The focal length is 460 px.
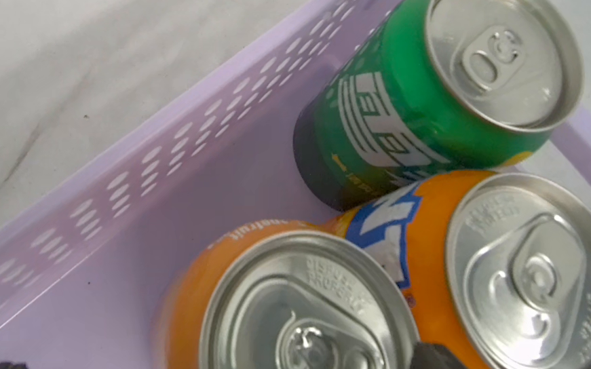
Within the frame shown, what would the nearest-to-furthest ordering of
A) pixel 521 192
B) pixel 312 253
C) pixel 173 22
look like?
pixel 312 253
pixel 521 192
pixel 173 22

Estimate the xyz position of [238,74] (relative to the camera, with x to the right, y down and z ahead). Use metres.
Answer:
(-0.019, -0.035, 0.153)

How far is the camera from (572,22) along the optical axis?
13.21 inches

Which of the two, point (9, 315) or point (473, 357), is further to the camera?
point (9, 315)

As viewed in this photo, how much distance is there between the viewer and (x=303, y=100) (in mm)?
249

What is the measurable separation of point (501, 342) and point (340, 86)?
0.092 m

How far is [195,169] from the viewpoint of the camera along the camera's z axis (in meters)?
0.219

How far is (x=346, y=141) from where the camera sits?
183 millimetres

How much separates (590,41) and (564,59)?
0.210 meters

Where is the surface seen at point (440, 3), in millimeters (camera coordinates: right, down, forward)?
(44, -54, 152)

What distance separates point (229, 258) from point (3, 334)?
13.1 cm

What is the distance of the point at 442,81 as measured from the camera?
14.3 cm

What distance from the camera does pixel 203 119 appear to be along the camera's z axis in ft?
0.545

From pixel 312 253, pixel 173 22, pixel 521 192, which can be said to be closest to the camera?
pixel 312 253

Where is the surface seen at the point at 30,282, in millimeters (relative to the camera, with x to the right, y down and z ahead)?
(-106, 38, 172)

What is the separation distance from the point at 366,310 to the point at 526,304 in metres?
0.043

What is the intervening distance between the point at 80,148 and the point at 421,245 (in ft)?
0.497

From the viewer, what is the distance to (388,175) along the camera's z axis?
7.06 inches

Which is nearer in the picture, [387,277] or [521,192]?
[387,277]

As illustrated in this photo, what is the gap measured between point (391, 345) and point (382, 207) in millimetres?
49

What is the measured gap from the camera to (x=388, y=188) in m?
0.187

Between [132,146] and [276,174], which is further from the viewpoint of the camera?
[276,174]

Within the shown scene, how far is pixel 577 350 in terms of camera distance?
0.141 m
